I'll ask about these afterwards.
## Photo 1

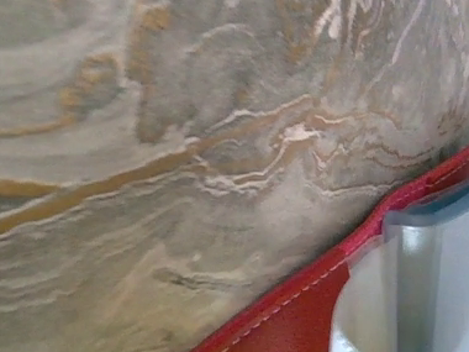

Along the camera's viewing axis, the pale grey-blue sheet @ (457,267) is 0.133 meters out.
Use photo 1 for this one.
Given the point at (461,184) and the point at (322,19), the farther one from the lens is the point at (461,184).
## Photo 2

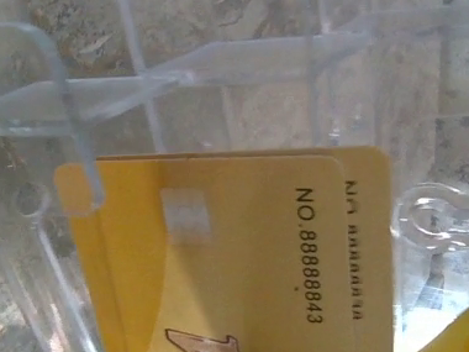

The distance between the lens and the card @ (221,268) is 0.086 meters.
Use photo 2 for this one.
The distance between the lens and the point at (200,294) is 0.090 meters.
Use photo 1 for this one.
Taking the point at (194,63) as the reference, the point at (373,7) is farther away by 0.031 meters.
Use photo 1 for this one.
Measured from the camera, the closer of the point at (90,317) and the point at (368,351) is the point at (90,317).
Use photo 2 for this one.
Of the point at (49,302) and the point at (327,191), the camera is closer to the point at (327,191).
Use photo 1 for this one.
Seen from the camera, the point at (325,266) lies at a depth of 0.112 meters.
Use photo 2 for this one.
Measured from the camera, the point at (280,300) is 0.083 meters away.
